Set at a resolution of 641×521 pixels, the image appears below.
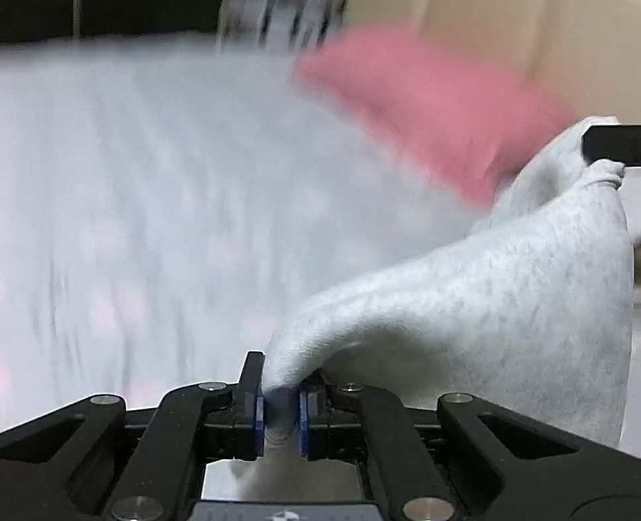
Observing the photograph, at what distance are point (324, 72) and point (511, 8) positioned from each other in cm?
52.9

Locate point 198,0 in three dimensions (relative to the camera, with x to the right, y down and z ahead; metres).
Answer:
(-0.563, -1.237, 2.064)

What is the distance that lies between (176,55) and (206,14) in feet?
3.270

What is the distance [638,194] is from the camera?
23.46 inches

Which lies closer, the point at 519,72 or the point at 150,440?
the point at 150,440

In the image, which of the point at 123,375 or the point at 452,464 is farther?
the point at 123,375

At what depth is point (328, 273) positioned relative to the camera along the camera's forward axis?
0.637 meters

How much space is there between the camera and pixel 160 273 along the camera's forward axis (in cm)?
57.5

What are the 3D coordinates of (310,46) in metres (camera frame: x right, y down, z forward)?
(-0.028, -0.810, 1.754)

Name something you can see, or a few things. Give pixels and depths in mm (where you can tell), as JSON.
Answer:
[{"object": "light grey garment", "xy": [501, 296]}, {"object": "cream headboard", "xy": [580, 24], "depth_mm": 932}, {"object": "bed", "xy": [96, 203], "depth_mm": 667}, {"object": "pink pillow", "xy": [434, 103], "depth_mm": 978}]

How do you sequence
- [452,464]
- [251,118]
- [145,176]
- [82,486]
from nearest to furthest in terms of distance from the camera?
[82,486] < [452,464] < [145,176] < [251,118]

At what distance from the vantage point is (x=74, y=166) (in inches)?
29.01

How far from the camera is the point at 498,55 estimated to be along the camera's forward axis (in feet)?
3.798

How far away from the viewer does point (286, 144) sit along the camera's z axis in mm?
933

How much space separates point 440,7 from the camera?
1.290 metres

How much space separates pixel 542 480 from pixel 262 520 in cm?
4.3

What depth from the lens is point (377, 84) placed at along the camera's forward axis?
107.7cm

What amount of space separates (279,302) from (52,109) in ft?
2.366
